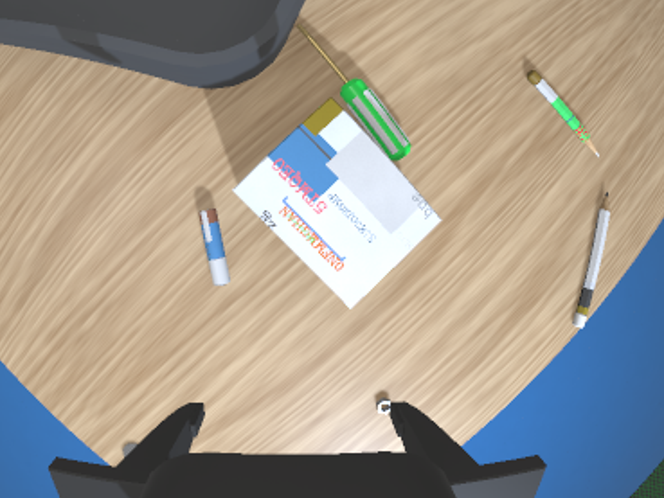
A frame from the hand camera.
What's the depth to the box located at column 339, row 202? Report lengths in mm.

186 mm.

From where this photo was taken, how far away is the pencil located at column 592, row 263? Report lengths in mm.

265 mm.

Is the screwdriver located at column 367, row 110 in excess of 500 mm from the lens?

No.

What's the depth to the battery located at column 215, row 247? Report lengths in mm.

218 mm.

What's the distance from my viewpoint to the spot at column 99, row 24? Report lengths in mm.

194 mm.

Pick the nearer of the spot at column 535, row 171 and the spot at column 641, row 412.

The spot at column 535, row 171.

